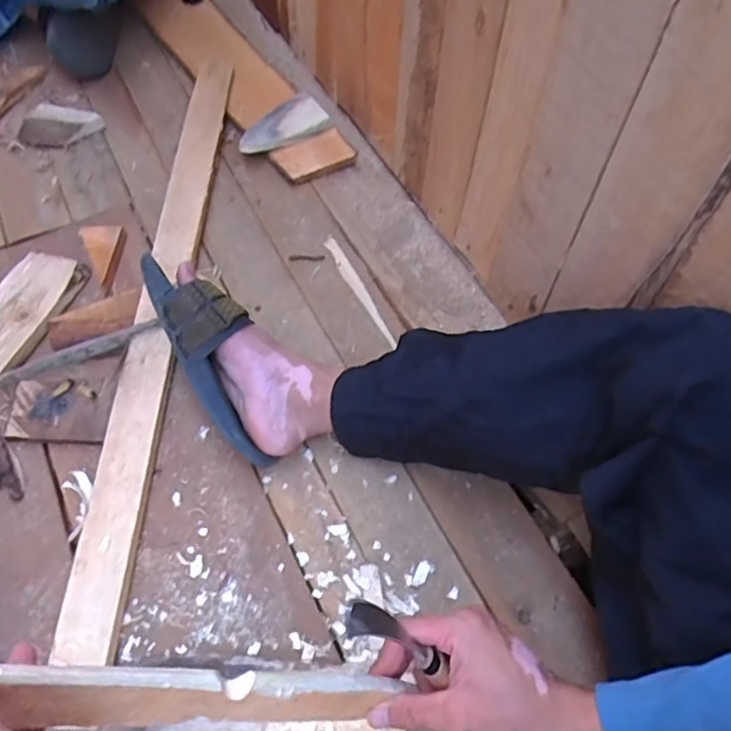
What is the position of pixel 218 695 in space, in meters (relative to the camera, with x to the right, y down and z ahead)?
(-0.076, 0.172, 0.327)

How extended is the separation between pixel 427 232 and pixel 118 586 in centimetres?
59.4

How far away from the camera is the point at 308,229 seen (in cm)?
89.9

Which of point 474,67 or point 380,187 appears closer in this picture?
point 474,67

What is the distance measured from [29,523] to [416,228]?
1.986 ft

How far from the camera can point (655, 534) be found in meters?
0.450

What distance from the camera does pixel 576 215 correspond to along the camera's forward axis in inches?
23.79

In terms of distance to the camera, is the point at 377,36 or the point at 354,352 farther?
the point at 377,36

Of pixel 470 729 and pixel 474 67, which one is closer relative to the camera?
pixel 470 729

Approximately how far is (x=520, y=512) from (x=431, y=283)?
327 millimetres

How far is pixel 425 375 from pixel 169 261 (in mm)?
426

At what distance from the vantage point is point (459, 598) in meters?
0.628

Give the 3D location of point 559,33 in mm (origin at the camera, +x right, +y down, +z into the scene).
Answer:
(171, -292, 552)

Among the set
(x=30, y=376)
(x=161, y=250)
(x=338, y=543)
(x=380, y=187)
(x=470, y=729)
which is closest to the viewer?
(x=470, y=729)

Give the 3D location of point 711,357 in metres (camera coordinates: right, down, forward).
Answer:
(0.229, -0.005, 0.416)

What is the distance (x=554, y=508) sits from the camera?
677mm

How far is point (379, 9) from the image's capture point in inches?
32.74

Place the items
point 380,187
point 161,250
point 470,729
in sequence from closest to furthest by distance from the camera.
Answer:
point 470,729
point 161,250
point 380,187

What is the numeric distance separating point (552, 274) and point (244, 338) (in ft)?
1.110

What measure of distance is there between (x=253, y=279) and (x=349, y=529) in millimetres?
369

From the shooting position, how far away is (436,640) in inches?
16.23

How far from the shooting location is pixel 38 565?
2.069 feet

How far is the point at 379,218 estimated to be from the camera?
3.008ft
